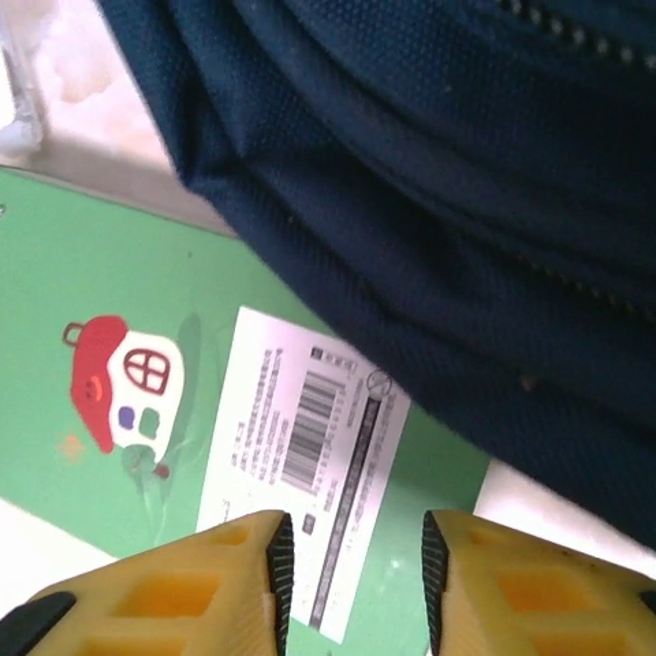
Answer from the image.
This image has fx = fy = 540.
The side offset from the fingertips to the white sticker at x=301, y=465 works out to 12 millimetres to the left.
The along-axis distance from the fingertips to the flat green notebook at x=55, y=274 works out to 56 millimetres.
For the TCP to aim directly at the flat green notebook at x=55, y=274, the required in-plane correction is 74 millimetres to the left and 29 millimetres up.
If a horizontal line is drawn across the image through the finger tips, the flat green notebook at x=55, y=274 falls above it.
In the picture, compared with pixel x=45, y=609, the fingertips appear higher.
